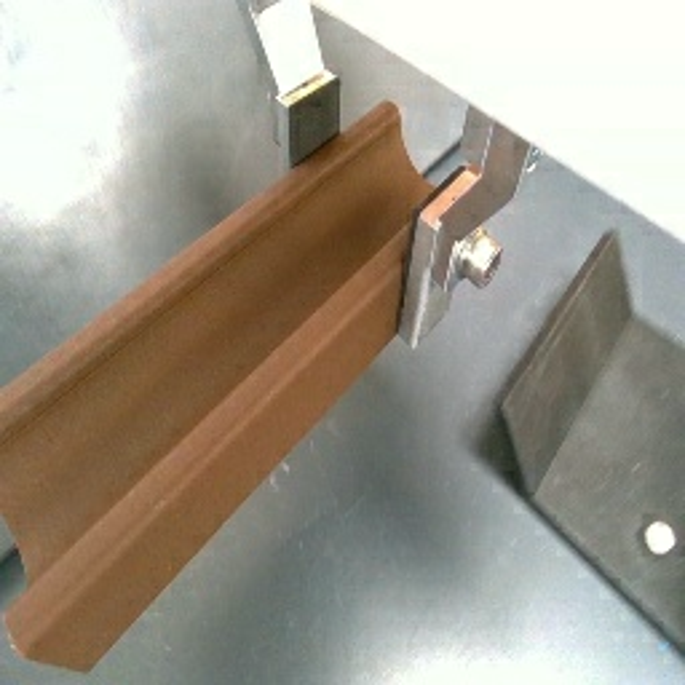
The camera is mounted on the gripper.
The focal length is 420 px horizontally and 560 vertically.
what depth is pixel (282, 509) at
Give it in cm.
around 19.4 centimeters
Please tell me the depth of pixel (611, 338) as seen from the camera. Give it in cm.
around 22.8 centimeters
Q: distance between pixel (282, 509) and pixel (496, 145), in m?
around 0.146 meters
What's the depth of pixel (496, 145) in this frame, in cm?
around 10.5 centimeters
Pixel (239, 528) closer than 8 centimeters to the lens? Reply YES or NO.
NO
